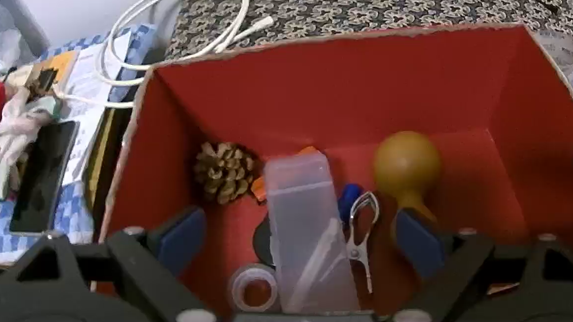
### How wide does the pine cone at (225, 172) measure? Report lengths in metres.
0.052 metres

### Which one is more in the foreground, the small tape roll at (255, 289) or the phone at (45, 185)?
The small tape roll

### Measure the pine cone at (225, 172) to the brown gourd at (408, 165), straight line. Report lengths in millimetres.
148 millimetres

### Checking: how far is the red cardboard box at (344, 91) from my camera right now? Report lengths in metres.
0.287 metres

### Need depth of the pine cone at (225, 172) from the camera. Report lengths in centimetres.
30.1 centimetres

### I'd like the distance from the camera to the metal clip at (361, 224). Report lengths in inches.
11.0 inches

